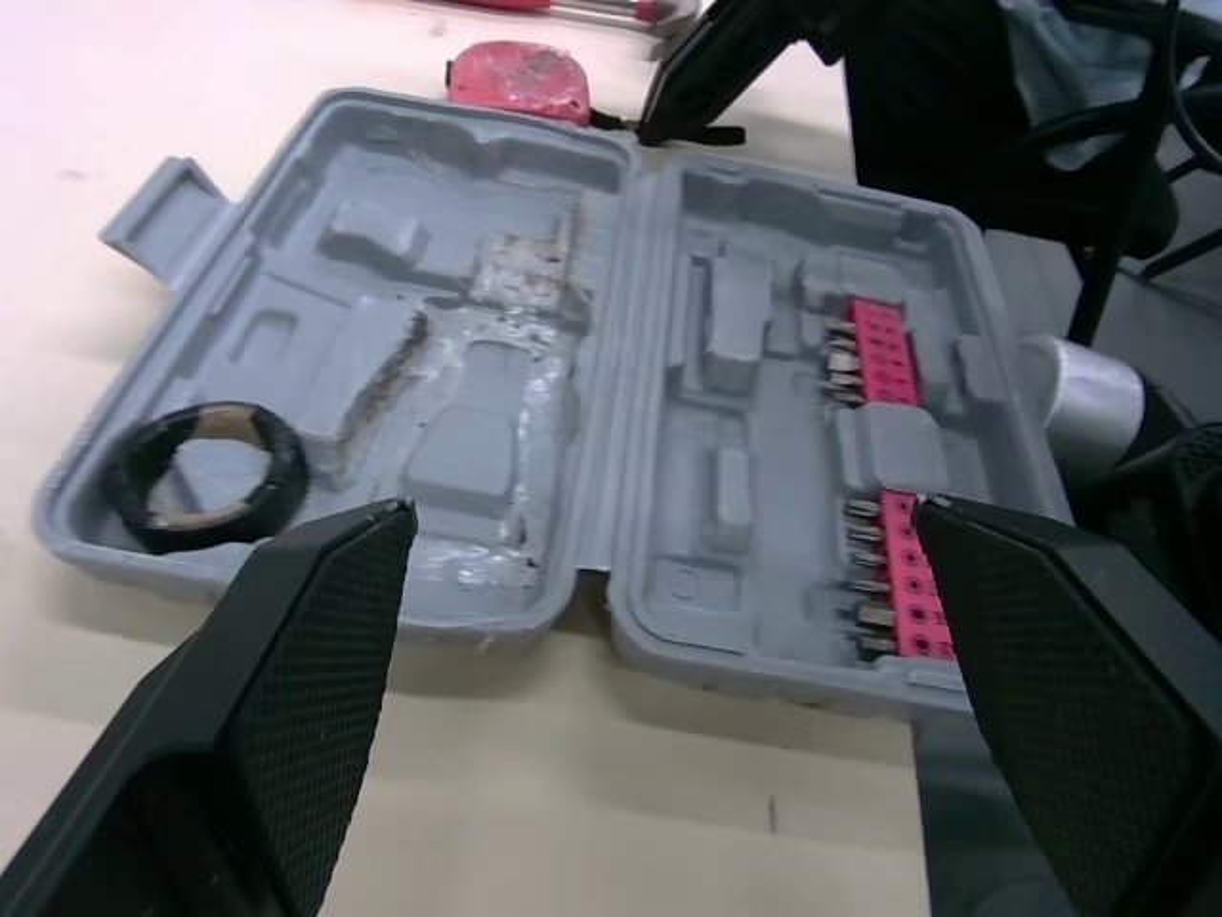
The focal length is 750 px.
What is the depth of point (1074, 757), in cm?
6.8
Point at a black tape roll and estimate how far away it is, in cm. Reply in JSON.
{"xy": [142, 457], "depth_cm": 18.0}
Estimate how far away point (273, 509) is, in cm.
17.7
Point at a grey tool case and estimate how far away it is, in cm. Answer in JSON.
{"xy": [520, 325], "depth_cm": 23.1}
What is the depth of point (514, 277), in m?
0.244
